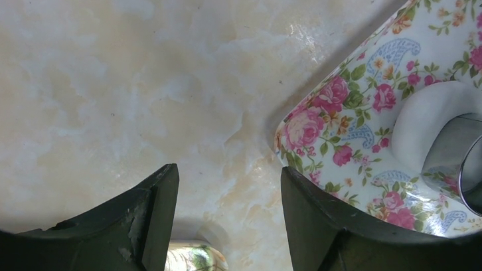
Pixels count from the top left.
The sideways correction needed to align the end effector with the floral tray seen at (x=436, y=44) is 14.9 cm to the right.
